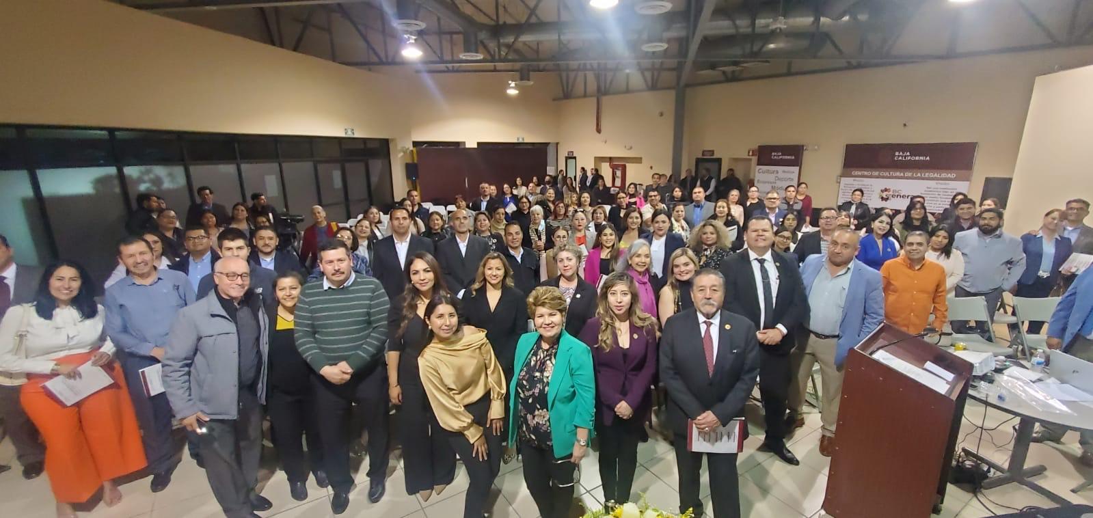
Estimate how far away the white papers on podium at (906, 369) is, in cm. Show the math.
Endpoints: (875, 351), (949, 390)
True size ≈ 41.7 cm
Size in pixels = √((949 - 875)² + (390 - 351)²) = 84 px
Focal length ≈ 420 px
Depth = focal length × true size / size in pixels = 420 × 41.7 / 84 = 208.5 cm
